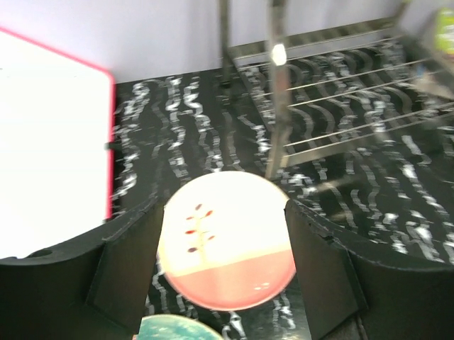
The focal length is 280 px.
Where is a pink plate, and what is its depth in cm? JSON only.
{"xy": [225, 256], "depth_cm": 39.2}
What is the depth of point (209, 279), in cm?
37.5
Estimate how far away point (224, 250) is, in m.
0.397
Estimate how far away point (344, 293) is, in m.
0.079
